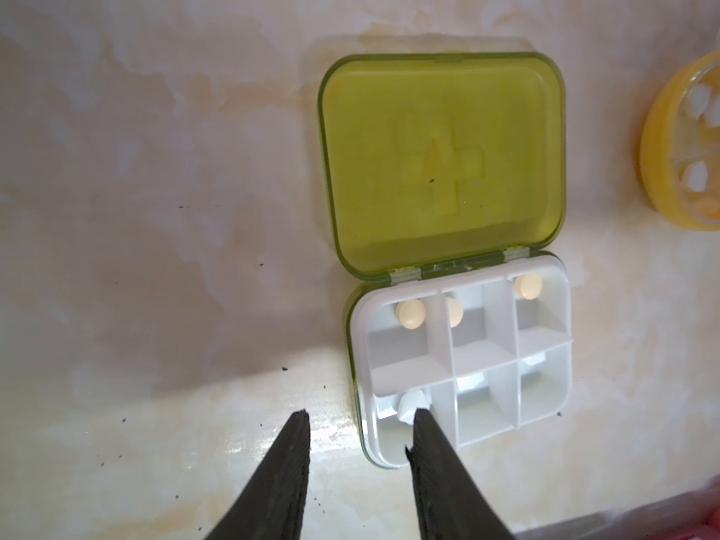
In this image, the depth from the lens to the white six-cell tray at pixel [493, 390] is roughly 13.1 centimetres.
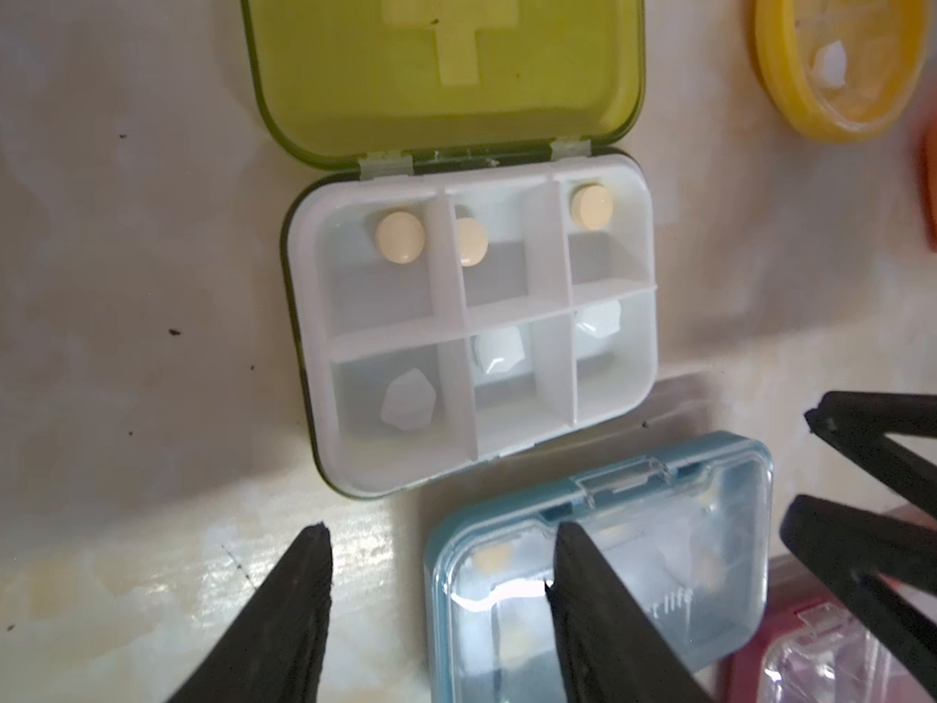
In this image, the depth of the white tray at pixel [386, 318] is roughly 11.5 centimetres.
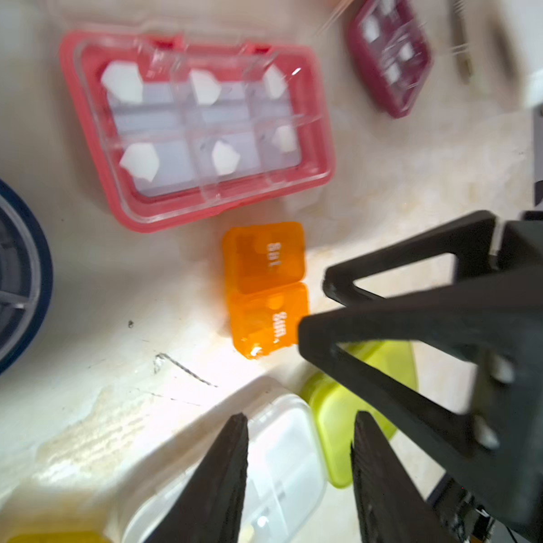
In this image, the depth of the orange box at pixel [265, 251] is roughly 14.4 centimetres.
